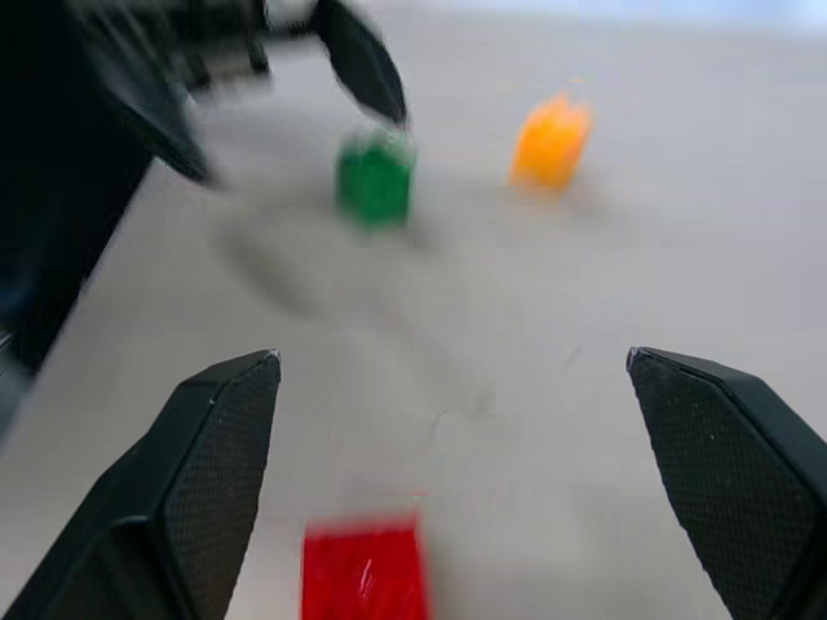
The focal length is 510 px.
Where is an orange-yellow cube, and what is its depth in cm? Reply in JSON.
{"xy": [552, 141], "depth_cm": 29.1}
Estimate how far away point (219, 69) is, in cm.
20.6
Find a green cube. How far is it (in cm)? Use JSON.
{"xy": [374, 181], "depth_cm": 25.3}
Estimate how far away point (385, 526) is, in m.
0.128
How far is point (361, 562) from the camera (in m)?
0.123
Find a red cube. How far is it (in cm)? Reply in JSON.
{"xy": [363, 575], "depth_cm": 12.1}
